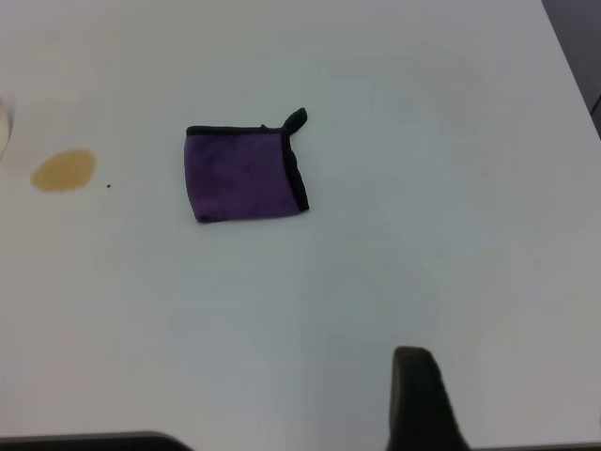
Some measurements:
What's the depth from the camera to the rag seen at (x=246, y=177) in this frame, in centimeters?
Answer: 57.9 centimeters
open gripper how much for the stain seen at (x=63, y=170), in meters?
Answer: 0.065 meters
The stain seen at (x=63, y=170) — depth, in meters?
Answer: 0.595 meters
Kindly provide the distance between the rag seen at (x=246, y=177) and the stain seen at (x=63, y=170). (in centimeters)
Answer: 19.1 centimeters
